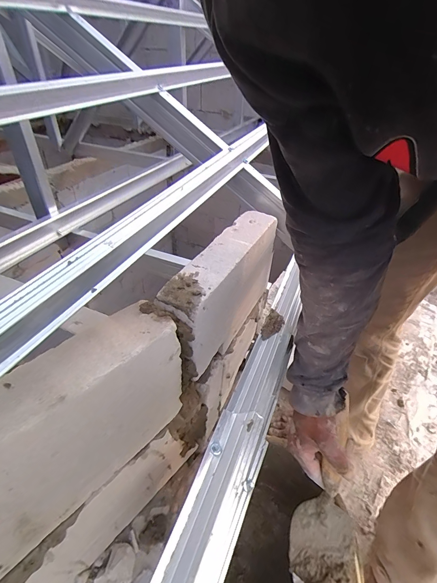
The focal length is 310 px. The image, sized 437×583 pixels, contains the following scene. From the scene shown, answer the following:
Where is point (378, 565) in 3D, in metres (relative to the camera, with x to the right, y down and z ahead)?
(0.247, 0.422, 0.474)

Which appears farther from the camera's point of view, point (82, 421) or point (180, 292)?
point (180, 292)

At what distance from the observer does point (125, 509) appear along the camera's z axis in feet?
1.648

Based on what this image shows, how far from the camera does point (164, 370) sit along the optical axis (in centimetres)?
40.2

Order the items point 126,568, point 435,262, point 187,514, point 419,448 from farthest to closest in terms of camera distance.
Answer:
1. point 419,448
2. point 126,568
3. point 435,262
4. point 187,514

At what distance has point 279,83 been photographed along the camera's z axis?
194 mm

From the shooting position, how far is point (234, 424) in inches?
12.68

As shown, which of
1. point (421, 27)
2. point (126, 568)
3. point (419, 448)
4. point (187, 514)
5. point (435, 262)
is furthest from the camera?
point (419, 448)

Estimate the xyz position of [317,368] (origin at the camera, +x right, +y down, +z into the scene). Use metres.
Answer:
(0.123, 0.095, 0.382)

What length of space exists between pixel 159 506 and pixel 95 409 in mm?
387

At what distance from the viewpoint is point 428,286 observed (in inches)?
17.29

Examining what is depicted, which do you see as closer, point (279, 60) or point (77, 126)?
point (279, 60)

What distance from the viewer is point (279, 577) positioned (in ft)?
1.559

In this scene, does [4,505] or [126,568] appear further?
[126,568]

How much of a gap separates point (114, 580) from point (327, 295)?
0.551 m

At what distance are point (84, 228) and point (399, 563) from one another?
113.5 centimetres

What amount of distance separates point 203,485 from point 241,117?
8.631 feet

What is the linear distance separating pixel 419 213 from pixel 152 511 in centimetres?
66.0

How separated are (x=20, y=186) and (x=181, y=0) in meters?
1.326

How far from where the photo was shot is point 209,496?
0.270 metres

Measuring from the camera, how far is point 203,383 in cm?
54.1

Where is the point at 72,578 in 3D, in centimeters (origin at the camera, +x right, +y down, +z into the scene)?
(-22.3, 43.8, 46.8)

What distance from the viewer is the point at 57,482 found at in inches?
12.98
